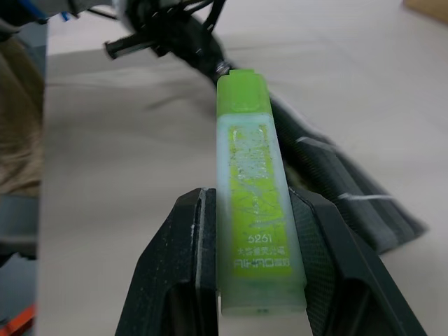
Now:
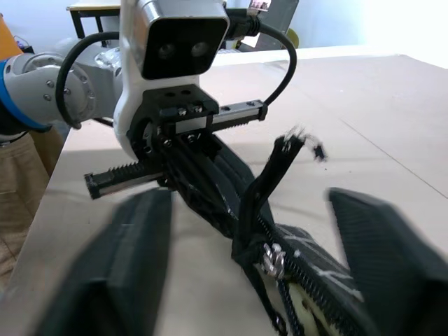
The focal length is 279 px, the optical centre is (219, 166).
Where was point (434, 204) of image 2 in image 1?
[355, 70]
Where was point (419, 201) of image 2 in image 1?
[345, 69]
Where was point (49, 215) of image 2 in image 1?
[60, 98]
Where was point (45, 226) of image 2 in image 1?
[59, 104]
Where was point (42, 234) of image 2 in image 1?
[59, 109]
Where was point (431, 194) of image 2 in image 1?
[355, 64]
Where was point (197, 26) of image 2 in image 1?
out of view
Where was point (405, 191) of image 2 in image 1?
[336, 63]
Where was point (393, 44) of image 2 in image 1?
out of view
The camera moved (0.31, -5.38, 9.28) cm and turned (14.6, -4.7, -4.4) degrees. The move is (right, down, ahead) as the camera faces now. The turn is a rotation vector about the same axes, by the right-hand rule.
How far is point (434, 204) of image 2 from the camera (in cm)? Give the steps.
Same point in image 1: (355, 70)
Lens distortion: small
Without the rotation = (355, 70) rotated by (-14.6, 4.7, 4.4) degrees = (381, 153)
Disparity in x = 381 − 434 = -53 px
Pixels from centre = 381 − 219 = 162 px
Depth = (focal length × move right − pixels from centre × move ahead) / disparity = (279 × 0.31 − 162 × 9.28) / (-53) = (86.49 − 1503.36) / (-53) = -1416.87 / (-53) = 26.7 cm
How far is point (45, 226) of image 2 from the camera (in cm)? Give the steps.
Same point in image 1: (59, 104)
Lens distortion: small
Without the rotation = (59, 104) rotated by (-14.6, 4.7, 4.4) degrees = (94, 167)
Disparity in y = 167 − 226 = -59 px
Pixels from centre = 167 − 166 = 1 px
Depth = (focal length × move down − pixels from centre × move ahead) / disparity = (279 × (-5.38) − 1 × 9.28) / (-59) = (-1501.02 − 9.28) / (-59) = -1510.3 / (-59) = 25.6 cm
